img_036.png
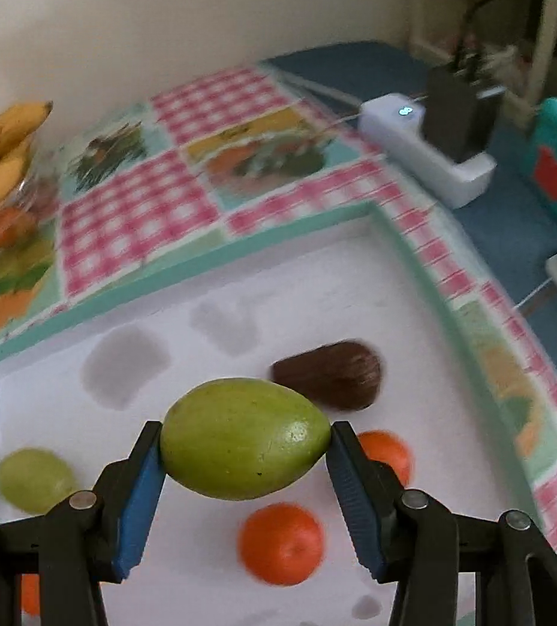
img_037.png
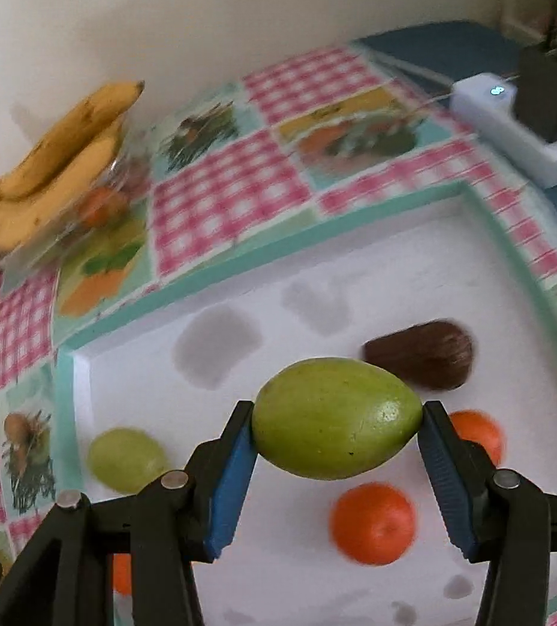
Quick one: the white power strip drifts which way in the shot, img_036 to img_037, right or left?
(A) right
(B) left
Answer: A
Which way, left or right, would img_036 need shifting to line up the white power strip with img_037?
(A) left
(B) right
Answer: B
